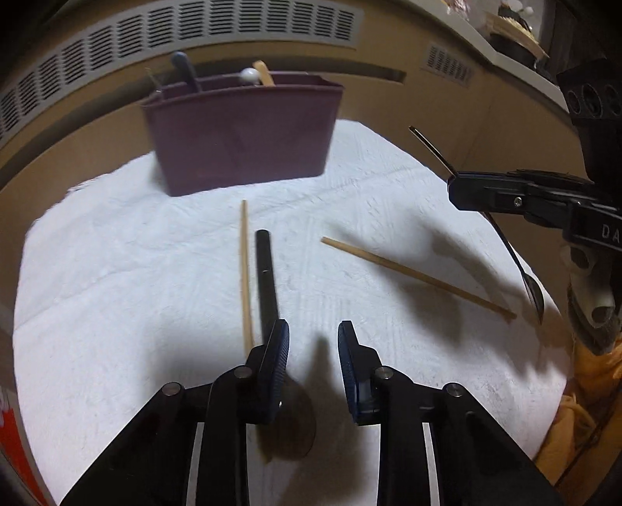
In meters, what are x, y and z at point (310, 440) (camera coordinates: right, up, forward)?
(0.000, -0.104, 0.111)

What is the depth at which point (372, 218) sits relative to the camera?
227 mm

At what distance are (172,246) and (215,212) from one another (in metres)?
0.052

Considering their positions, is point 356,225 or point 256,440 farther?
point 356,225

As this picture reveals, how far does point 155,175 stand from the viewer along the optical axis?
22.5 cm

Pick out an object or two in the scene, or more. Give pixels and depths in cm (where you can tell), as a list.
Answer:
- purple utensil caddy [241,144]: 19.2 cm
- black-handled spoon [266,273]: 17.4 cm
- metal spoon [535,292]
- wooden chopstick [245,273]: 17.2 cm
- white towel [117,273]: 15.2 cm

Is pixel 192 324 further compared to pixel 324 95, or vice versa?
pixel 324 95

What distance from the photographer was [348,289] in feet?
0.579

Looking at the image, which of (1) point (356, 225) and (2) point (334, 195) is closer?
(1) point (356, 225)

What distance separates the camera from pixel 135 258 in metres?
0.163

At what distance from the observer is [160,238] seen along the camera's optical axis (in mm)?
179

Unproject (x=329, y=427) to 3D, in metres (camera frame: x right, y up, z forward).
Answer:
(0.011, -0.097, 0.118)

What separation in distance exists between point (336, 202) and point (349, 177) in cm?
5.3

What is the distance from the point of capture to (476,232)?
24.5cm

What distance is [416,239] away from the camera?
21.9 cm

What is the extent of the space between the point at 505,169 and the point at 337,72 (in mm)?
629

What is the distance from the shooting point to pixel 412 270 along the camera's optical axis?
0.196m

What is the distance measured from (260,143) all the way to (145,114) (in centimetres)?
11.1
